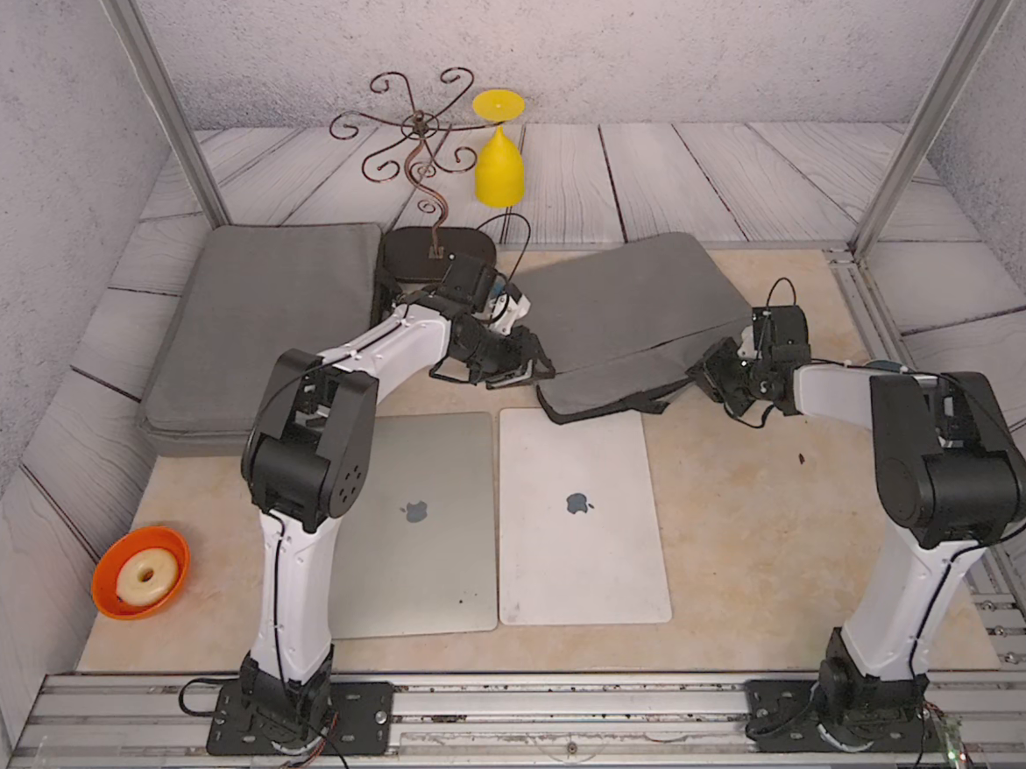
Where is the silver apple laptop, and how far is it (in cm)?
(448, 524), 88.6 cm
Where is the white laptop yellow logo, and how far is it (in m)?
(581, 539), 0.870 m
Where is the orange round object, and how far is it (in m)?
(139, 570), 0.820 m
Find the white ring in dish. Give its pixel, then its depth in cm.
(136, 591), 80.9 cm
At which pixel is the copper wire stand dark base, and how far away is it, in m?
(433, 254), 1.188 m
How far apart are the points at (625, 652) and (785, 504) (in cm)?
30.2
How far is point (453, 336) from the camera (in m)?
0.744
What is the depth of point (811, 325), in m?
1.125
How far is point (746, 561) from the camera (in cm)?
86.3
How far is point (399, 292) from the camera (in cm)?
110.0
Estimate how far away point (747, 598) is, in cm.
83.5
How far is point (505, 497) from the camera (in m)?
0.908
